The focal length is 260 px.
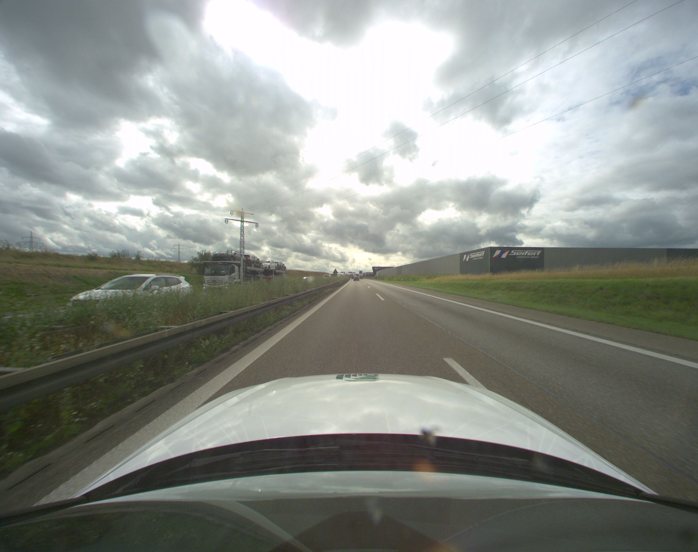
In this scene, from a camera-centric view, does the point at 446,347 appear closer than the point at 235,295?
Yes

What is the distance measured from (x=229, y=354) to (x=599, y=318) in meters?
11.5

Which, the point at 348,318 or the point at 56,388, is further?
the point at 348,318

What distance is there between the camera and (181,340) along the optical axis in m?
4.29

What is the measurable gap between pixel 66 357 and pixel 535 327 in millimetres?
9380

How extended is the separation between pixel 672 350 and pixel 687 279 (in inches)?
303

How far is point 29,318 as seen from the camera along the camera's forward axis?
3.64 meters

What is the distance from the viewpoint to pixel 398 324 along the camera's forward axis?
8.18 meters

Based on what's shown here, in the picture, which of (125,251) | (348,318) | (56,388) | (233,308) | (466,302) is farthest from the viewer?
(125,251)

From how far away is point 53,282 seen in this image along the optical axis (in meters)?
17.4

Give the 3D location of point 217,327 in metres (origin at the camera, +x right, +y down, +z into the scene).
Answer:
(-2.81, 1.08, 5.38)

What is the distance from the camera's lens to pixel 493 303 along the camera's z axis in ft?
45.6

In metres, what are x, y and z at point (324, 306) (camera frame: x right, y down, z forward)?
(-1.50, 1.64, 13.41)

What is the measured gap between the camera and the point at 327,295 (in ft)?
72.4

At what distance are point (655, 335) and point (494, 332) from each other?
3803mm

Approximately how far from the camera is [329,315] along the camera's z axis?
1026 centimetres

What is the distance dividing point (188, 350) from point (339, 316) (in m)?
5.67

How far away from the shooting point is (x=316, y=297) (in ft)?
58.5

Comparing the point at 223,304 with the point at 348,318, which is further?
the point at 348,318

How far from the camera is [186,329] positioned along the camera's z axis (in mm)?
4430

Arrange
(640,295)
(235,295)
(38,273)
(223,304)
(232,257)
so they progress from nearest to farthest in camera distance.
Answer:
(223,304)
(235,295)
(640,295)
(38,273)
(232,257)

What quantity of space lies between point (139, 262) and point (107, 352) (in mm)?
39074

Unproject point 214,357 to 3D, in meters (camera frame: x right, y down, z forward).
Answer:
(-2.72, 1.60, 5.11)
